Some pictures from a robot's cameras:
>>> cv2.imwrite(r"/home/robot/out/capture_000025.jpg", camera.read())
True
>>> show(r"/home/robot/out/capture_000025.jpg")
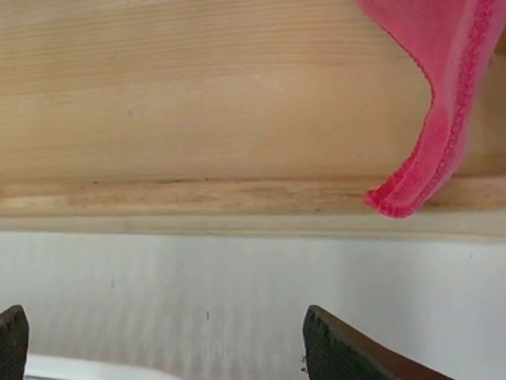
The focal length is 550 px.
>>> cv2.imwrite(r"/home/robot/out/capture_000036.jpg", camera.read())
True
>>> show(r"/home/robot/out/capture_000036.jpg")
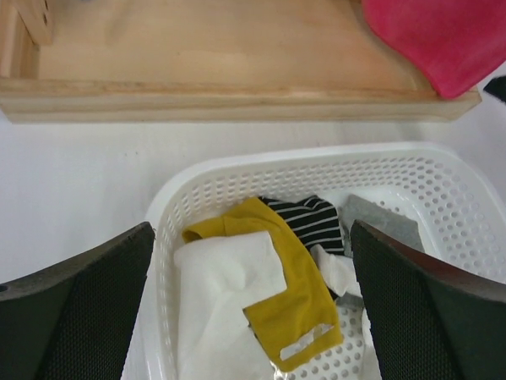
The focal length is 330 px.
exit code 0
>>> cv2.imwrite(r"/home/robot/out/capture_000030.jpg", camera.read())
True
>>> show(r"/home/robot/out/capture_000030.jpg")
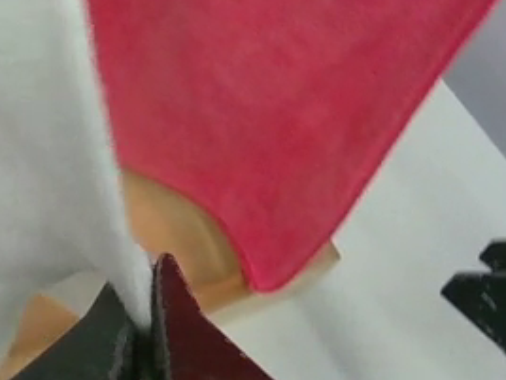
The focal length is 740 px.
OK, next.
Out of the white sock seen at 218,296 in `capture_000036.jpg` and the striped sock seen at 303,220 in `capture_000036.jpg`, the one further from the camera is the striped sock.
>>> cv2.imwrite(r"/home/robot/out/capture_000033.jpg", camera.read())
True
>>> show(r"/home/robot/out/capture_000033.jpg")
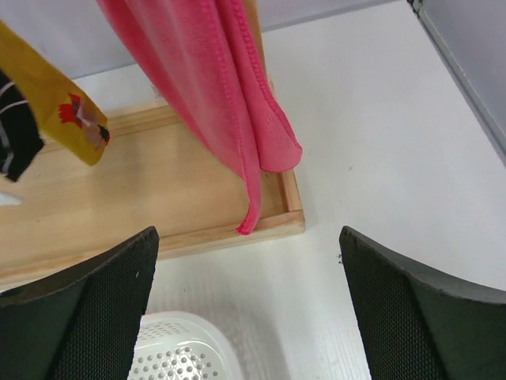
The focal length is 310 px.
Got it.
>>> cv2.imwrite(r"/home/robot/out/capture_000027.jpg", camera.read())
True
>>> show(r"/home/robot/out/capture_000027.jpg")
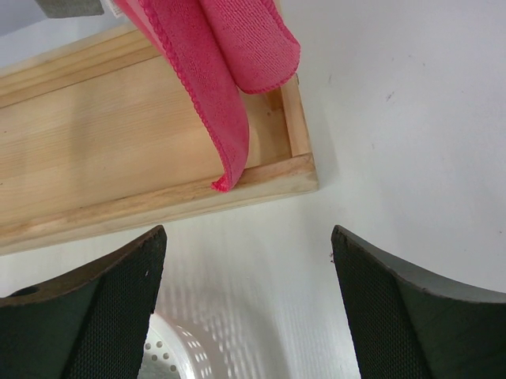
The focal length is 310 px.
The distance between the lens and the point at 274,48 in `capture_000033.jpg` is 21.8 inches.
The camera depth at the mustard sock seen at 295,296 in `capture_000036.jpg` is 12.2 inches.
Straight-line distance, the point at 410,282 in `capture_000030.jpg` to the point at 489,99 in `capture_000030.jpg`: 11.1 inches.
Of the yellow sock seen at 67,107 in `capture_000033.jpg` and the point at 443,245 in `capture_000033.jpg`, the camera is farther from the point at 443,245 in `capture_000033.jpg`.
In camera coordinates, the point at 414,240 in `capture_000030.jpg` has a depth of 23.8 inches.
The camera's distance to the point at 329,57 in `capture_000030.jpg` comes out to 14.5 inches.
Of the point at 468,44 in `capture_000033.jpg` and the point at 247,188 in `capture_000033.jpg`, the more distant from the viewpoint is the point at 468,44 in `capture_000033.jpg`.
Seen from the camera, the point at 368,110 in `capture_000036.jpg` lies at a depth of 16.4 inches.
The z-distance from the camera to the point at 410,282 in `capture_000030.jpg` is 22.8 inches.
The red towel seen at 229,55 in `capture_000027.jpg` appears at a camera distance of 6.7 inches.
